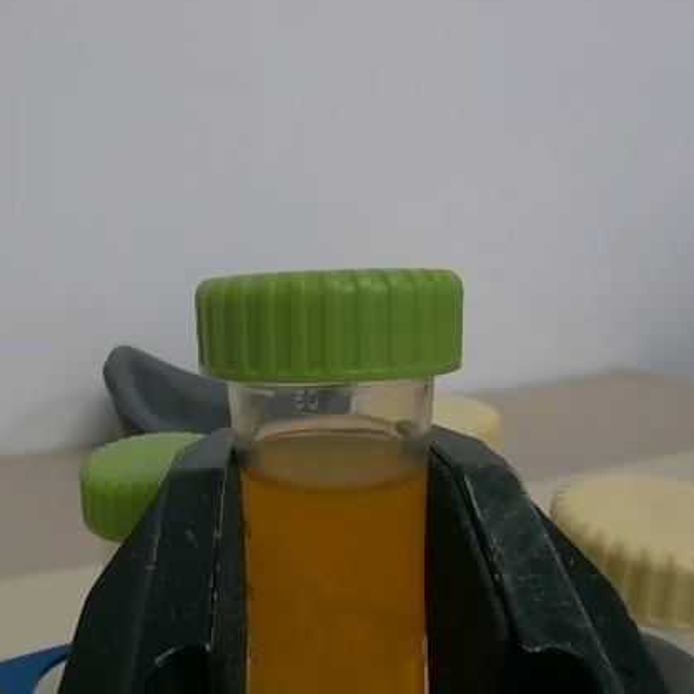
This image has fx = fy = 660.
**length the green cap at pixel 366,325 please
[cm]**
3.1 centimeters

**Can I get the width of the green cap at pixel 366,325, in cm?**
1.2 centimeters

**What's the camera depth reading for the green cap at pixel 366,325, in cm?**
6.9 centimeters

